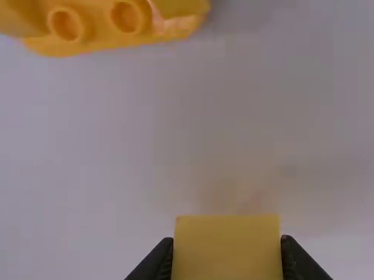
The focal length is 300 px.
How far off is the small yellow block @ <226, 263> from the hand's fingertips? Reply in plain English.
The distance separating the small yellow block @ <226, 263> from the fingertips is 0.8 centimeters.

